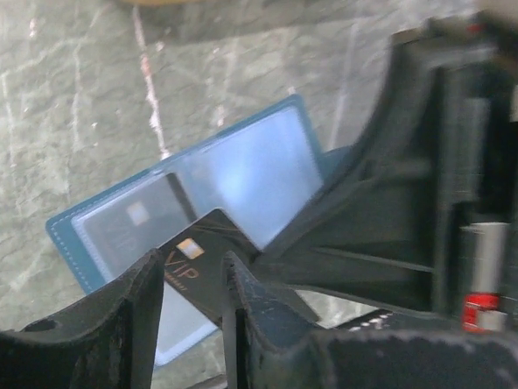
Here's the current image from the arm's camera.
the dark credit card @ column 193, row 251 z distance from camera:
189 millimetres
